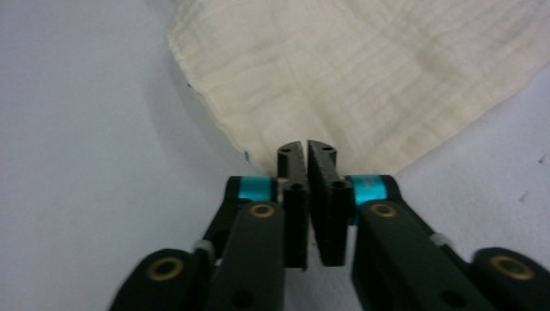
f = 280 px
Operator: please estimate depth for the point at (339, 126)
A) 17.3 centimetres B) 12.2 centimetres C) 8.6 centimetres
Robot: B
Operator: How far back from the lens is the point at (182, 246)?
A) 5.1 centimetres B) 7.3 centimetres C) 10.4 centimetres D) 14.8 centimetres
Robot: C
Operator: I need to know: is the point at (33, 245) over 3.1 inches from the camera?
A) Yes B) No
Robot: A
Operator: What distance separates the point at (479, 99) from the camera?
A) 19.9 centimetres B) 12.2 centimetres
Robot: B
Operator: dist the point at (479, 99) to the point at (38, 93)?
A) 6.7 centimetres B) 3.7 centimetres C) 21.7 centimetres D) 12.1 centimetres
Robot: C
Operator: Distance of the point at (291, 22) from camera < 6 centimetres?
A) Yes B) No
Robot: B
